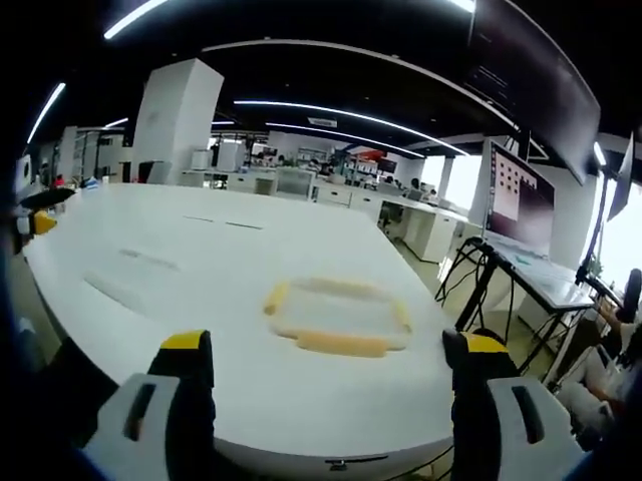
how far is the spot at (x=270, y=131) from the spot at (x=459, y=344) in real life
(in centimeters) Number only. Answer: 601.8
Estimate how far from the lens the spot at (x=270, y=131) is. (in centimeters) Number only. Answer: 493.7
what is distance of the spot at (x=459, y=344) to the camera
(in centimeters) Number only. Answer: 8.5
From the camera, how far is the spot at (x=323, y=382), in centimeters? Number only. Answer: 19.8
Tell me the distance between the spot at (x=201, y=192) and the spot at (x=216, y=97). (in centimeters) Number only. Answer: 322.4
